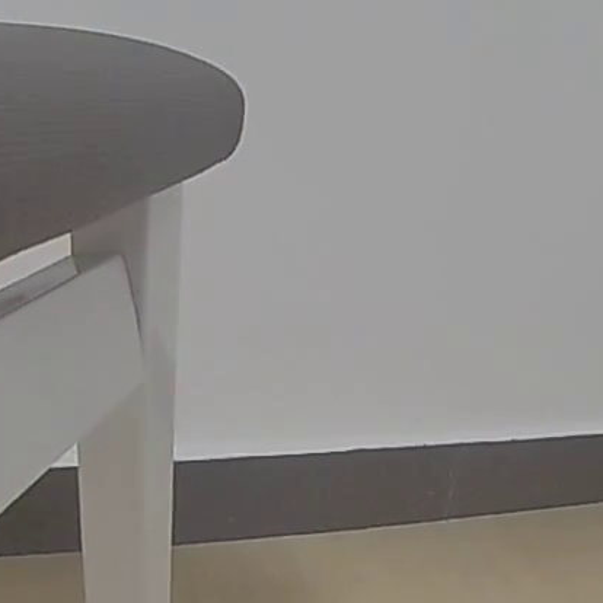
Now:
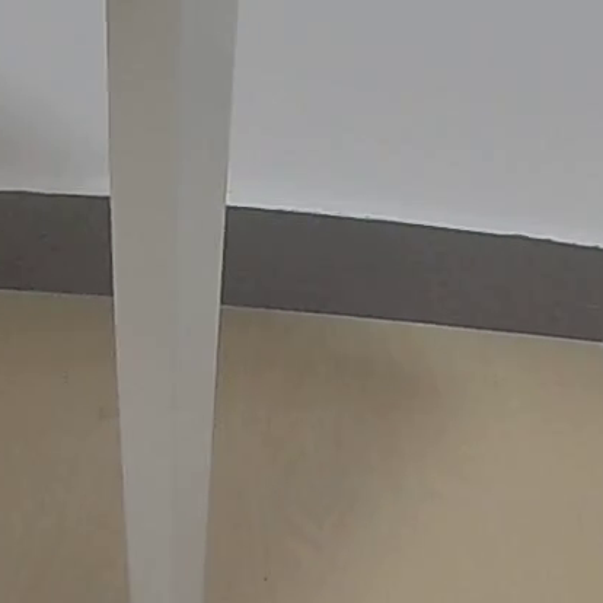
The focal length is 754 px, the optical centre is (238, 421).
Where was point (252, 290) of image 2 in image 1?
hidden
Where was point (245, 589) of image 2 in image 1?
out of view
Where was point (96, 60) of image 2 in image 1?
out of view
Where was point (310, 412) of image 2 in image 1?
out of view
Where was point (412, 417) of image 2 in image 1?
out of view
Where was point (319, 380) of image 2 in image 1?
out of view
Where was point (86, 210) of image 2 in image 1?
out of view
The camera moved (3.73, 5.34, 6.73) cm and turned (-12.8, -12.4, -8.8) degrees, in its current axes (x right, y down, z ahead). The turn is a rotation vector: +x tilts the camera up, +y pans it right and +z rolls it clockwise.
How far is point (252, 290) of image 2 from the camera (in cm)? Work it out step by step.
Same point in image 1: hidden, so can't triangulate
Depth by eye ≈ 62.7 cm
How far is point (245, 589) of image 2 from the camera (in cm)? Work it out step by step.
Same point in image 1: out of view, so can't triangulate
Depth by eye ≈ 43.6 cm
